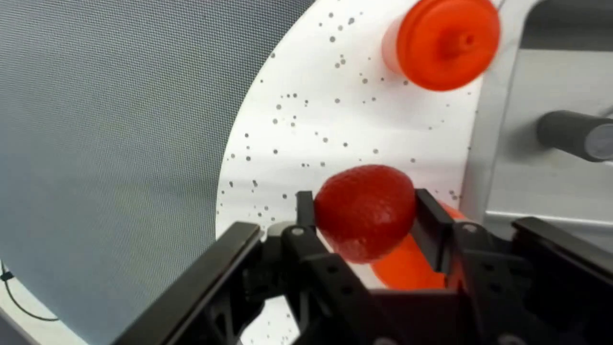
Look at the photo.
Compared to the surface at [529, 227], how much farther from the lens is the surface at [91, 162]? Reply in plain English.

by 9.7 inches

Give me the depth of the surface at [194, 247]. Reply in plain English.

The surface at [194, 247] sits about 14.8 inches away.

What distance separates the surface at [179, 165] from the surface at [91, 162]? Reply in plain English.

Estimated: 4.0 inches.

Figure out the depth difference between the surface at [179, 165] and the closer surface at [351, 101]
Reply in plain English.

Just about 5.2 inches.

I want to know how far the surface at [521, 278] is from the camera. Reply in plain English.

I'd estimate 4.5 inches.

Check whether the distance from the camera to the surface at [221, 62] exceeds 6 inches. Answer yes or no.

yes

